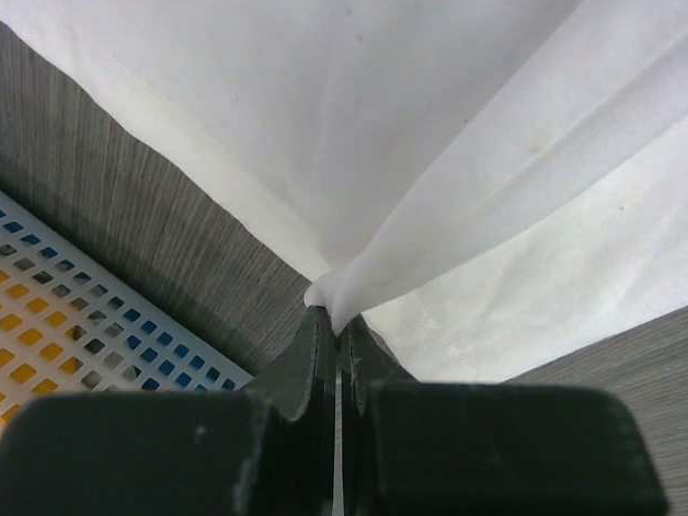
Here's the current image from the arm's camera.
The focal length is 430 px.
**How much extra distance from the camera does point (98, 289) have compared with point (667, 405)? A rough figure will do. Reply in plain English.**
7 centimeters farther.

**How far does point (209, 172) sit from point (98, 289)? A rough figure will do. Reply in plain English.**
Roughly 10 centimeters in a straight line.

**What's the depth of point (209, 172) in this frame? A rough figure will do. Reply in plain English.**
The camera is 17 centimeters from point (209, 172).

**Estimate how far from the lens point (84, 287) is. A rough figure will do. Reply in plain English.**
It's 22 centimeters away.

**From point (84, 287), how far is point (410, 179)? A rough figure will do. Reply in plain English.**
Close to 18 centimeters.

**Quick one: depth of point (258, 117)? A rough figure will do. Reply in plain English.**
It's 15 centimeters away.

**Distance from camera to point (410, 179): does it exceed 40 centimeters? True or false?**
False

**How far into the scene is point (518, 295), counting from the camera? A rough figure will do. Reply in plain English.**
It's roughly 15 centimeters from the lens.

